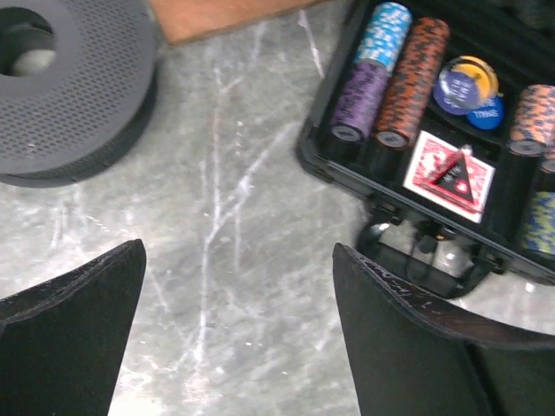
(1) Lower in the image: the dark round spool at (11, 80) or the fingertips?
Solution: The fingertips are lower in the image.
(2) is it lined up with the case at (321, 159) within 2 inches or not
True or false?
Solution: false
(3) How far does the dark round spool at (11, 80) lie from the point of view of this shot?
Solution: The dark round spool at (11, 80) sits about 10.8 inches away.
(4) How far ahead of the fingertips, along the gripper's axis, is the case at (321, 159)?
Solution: Around 6.4 inches forward.
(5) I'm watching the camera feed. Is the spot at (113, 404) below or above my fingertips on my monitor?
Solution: In the picture, the spot at (113, 404) is below the fingertips.
